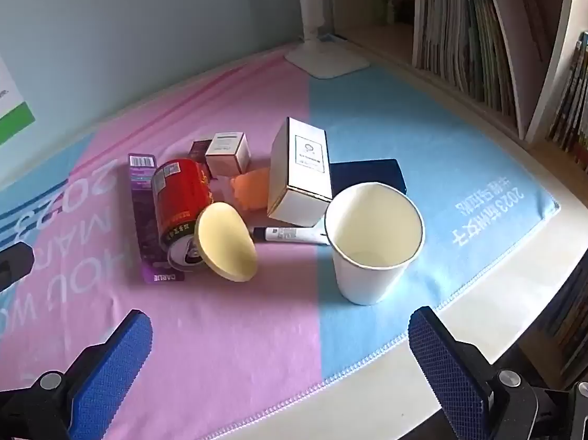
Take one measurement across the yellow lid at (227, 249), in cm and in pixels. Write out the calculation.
Physical size ~ 7.3 cm
Opposite edges: (206, 207), (243, 281)
Apparent size = sqrt((243 - 206)**2 + (281 - 207)**2) = 83 px
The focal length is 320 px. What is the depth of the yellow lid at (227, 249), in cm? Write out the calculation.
Distance from the camera = focal length * physical size / apparent size = 320 * 7.3 / 83 = 28.1 cm
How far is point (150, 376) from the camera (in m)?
0.255
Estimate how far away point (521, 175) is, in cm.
33.1
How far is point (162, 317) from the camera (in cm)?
29.2
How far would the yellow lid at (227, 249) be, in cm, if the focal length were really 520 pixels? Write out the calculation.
Distance from the camera = focal length * physical size / apparent size = 520 * 7.3 / 83 = 45.7 cm
